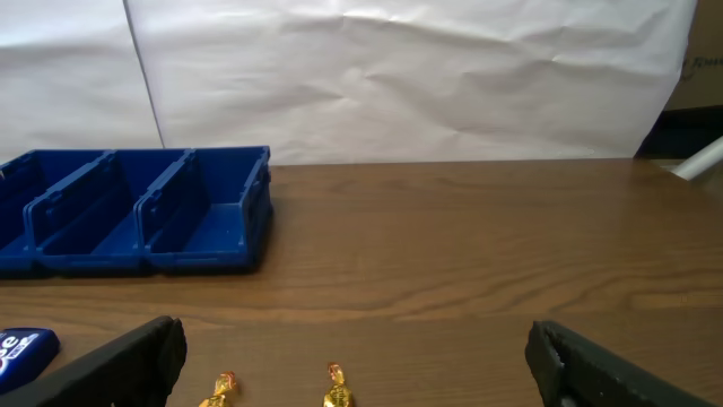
gripper stays still: does the gold-wrapped candy at 227,391 need to go right to line up with it?
Yes
Pick the gold-wrapped candy at 227,391 as your reference: is the blue pack at 28,344 to the left or to the right in the frame?
Left
